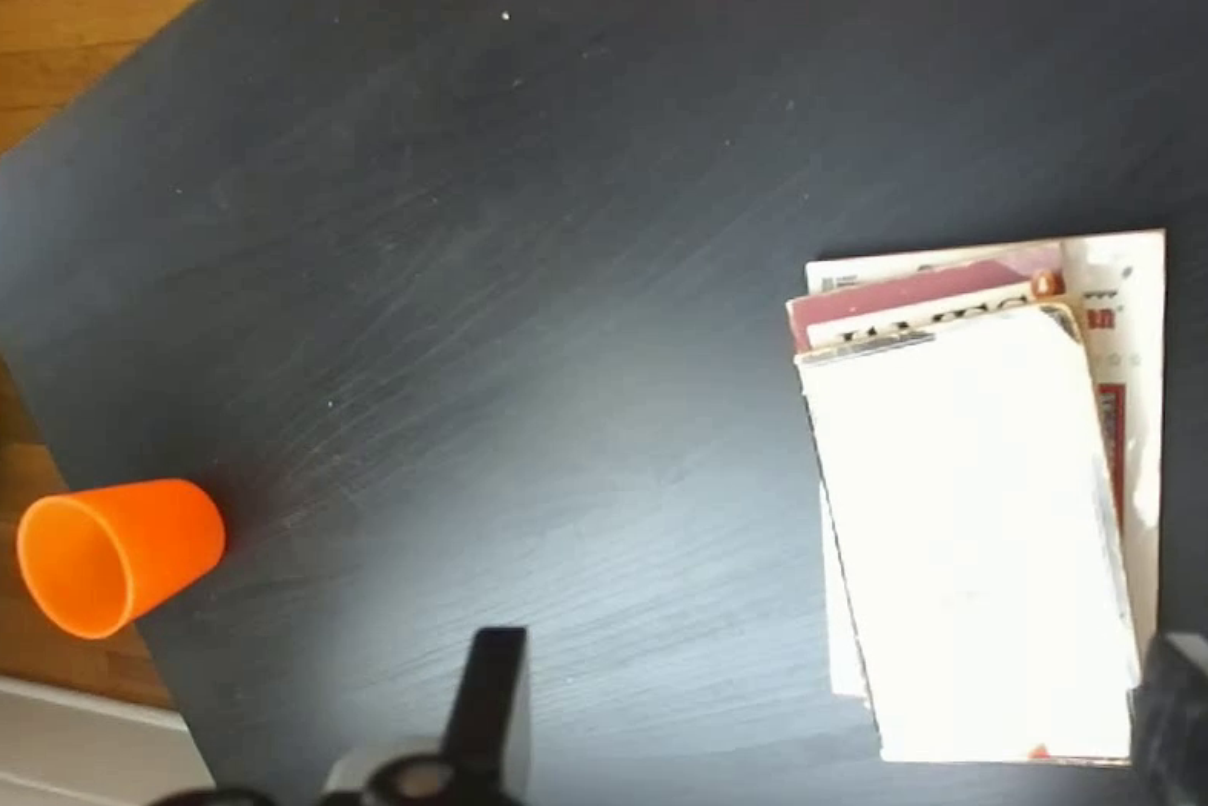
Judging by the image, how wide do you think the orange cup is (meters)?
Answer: That'd be about 0.074 m.
